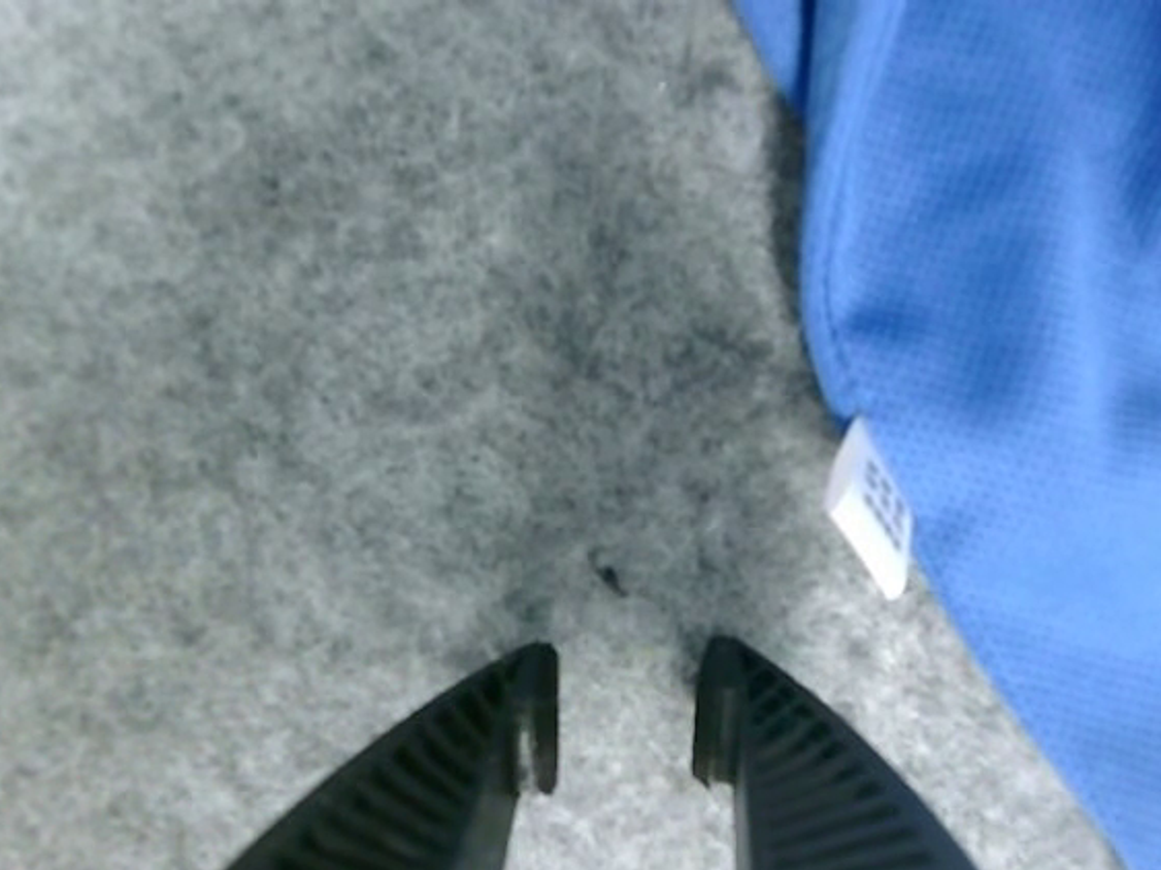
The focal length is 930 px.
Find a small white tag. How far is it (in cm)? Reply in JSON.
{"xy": [871, 506], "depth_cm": 11.2}
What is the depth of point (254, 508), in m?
0.119
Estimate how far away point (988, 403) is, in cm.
11.6
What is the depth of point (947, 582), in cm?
12.0
